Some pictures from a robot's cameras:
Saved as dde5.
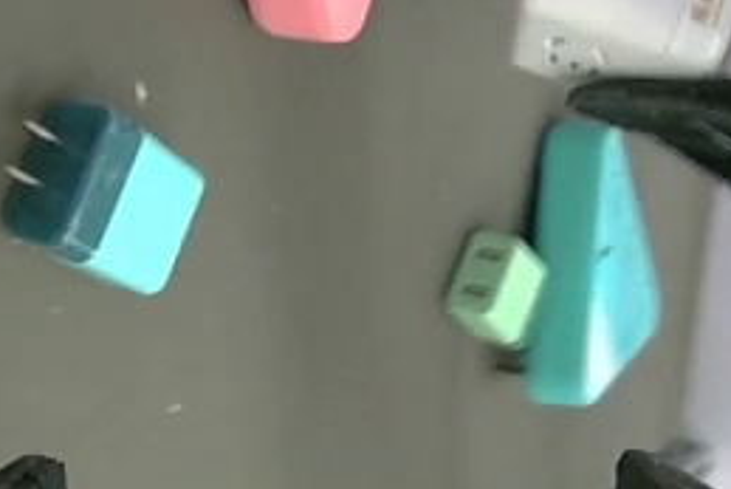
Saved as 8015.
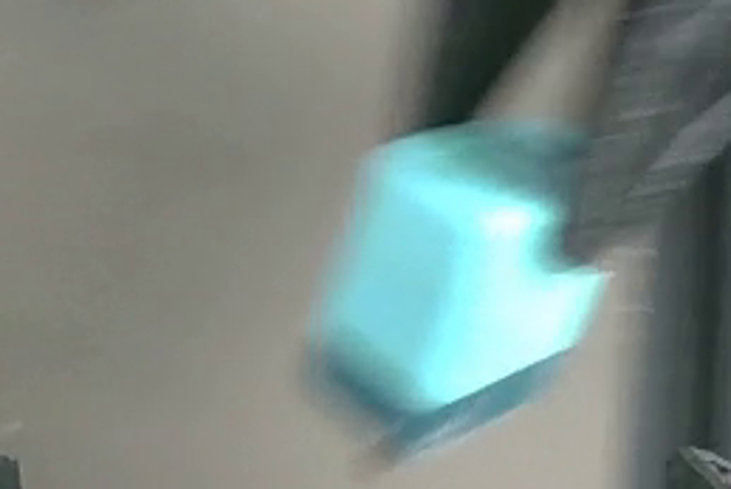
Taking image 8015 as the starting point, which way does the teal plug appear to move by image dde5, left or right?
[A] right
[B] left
B
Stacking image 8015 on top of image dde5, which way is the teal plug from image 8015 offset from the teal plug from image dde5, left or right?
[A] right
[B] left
A
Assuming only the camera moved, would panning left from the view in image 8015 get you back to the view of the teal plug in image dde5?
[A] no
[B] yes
A
